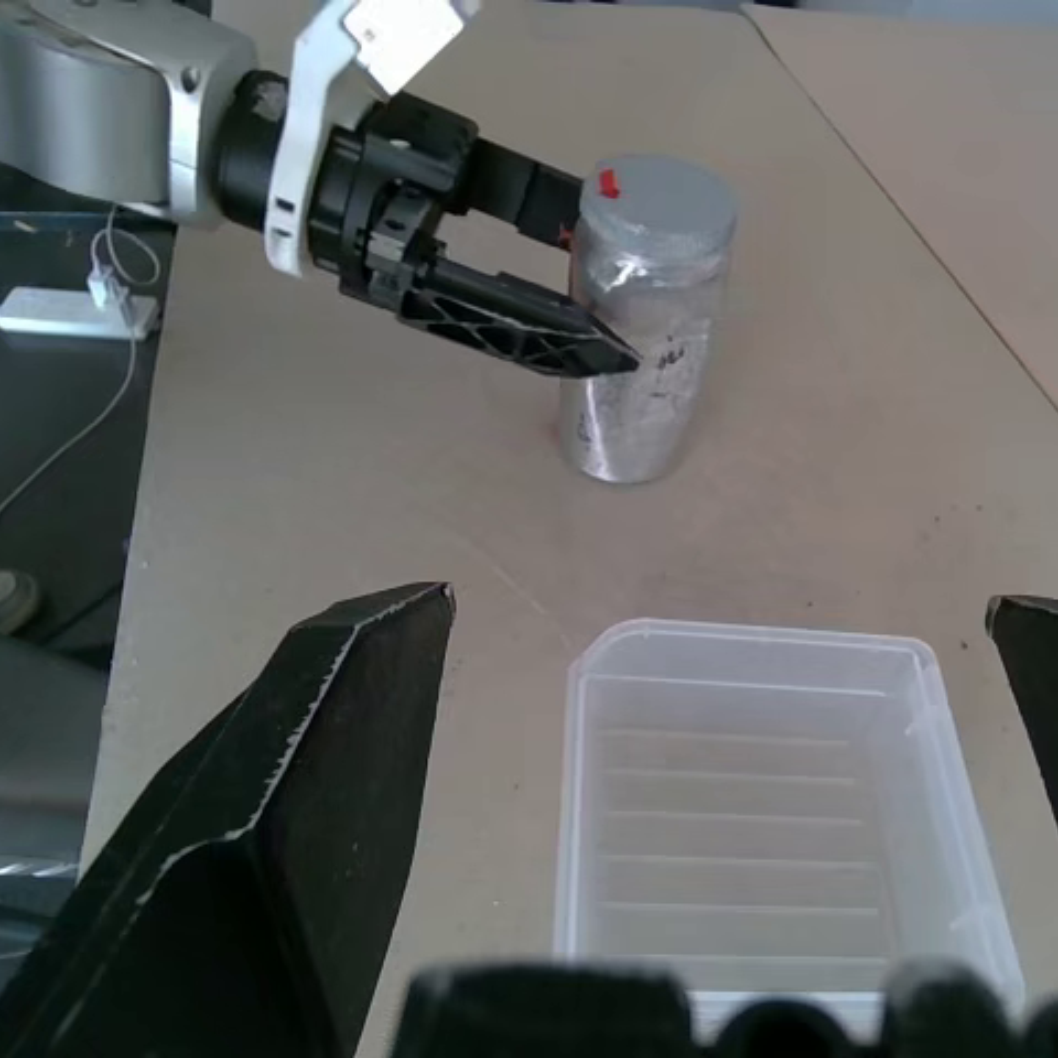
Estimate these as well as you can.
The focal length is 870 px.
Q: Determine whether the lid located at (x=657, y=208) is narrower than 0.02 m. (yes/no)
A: No
